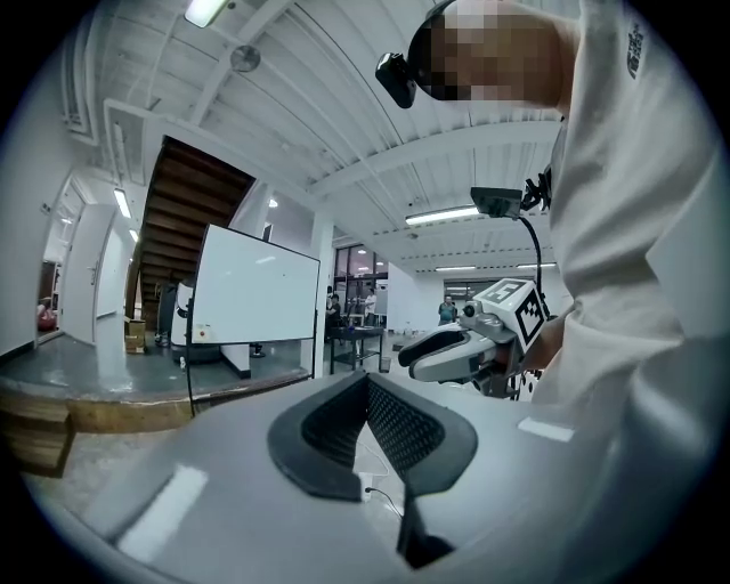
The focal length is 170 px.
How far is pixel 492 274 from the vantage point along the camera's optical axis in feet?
14.371

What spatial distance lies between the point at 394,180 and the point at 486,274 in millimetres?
4057

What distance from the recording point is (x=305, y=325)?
1.769m

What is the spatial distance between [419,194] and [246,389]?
330.4 centimetres

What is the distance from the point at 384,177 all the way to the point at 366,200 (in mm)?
582

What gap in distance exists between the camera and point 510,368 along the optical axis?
0.501ft

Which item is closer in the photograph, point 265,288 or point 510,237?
point 265,288

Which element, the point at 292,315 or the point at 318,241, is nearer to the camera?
the point at 292,315

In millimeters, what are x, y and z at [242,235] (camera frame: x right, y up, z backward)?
(-991, 449, -1201)

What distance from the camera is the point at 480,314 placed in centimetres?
20.3

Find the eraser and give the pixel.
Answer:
[201,334]

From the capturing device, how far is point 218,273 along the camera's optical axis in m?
1.057

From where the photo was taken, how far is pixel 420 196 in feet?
7.847

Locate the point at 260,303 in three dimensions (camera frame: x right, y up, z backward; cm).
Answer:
(-89.2, -11.6, -135.8)

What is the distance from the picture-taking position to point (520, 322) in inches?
5.87

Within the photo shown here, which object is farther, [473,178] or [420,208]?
[420,208]

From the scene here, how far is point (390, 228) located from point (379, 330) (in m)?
2.095

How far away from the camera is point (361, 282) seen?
4.725 m
